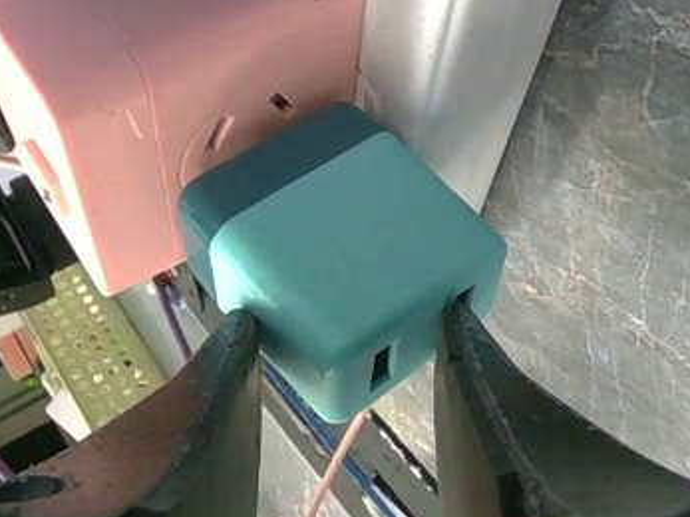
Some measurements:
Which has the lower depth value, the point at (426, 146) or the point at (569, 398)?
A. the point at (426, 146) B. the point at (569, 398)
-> A. the point at (426, 146)
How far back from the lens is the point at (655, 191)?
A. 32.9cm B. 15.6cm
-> B. 15.6cm
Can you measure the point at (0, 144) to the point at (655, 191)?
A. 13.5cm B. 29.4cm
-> A. 13.5cm
